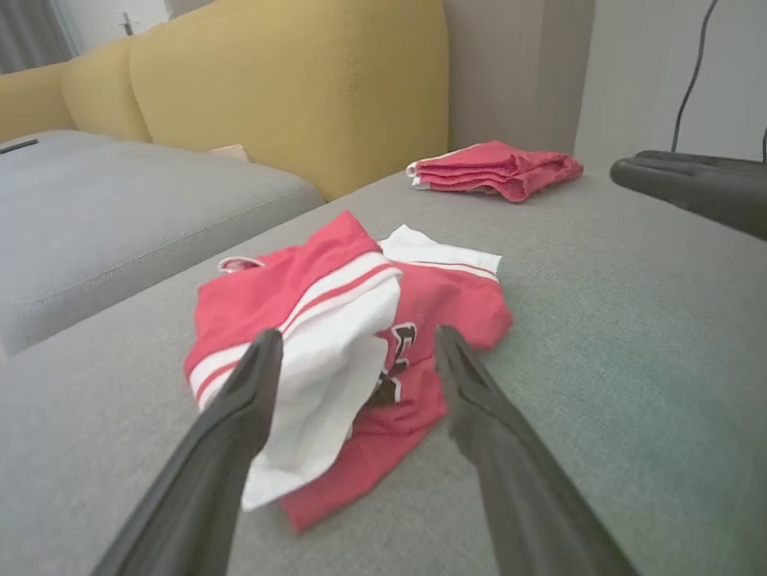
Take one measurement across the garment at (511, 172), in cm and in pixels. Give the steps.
Physical size ≈ 17.1 cm
Endpoints: (423, 160), (566, 180)
Size in the image = √((566 − 423)² + (180 − 160)²) = 144 px
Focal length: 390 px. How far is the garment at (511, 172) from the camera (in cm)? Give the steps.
Distance = focal length × physical size / size in the image = 390 × 17.1 / 144 = 46.3 cm
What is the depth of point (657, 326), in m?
0.265
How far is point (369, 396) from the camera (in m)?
0.186
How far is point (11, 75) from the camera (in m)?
2.053
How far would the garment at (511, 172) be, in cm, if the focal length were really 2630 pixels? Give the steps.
Distance = focal length × physical size / size in the image = 2630 × 17.1 / 144 = 312.3 cm
